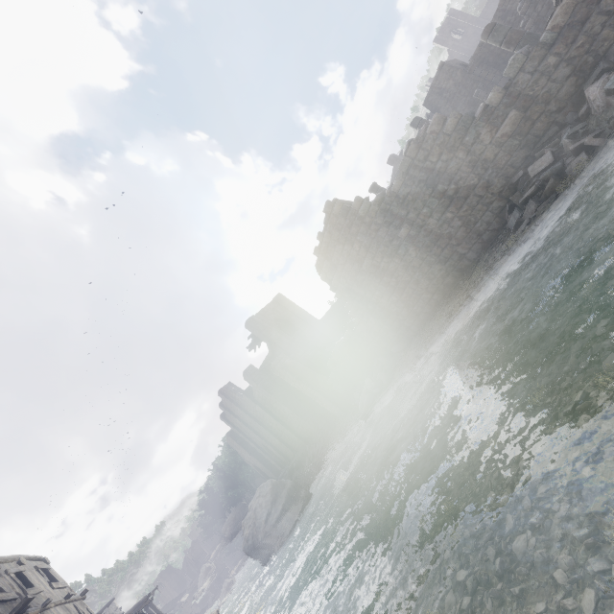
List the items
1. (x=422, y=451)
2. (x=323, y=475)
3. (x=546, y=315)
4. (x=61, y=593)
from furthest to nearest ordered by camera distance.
(x=323, y=475) → (x=61, y=593) → (x=422, y=451) → (x=546, y=315)

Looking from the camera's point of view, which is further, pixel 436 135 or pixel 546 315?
pixel 436 135

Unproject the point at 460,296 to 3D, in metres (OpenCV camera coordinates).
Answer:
(6.29, -0.41, 12.62)

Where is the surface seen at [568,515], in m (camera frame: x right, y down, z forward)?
(2.99, 2.38, 3.51)

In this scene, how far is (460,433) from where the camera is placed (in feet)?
23.8

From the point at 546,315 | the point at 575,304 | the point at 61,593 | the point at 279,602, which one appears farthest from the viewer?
the point at 61,593

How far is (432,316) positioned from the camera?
1503 cm

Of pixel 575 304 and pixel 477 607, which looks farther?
pixel 575 304

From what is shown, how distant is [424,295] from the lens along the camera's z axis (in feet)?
48.8

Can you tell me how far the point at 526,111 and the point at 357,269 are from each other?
885 centimetres

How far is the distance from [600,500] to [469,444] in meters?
3.37

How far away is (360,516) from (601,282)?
949cm

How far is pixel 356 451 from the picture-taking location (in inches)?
639

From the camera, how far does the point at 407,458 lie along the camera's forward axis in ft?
31.2

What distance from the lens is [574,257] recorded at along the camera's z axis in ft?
22.1

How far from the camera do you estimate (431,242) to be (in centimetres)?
1326

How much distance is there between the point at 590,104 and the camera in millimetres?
7953

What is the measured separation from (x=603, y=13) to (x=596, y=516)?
11379 mm

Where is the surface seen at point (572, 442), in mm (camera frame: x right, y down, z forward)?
(3524, 1803, 4078)

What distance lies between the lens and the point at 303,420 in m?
28.4

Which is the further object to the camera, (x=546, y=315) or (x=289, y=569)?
(x=289, y=569)

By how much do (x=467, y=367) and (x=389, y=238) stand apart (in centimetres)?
819

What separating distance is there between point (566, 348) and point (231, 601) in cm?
3225
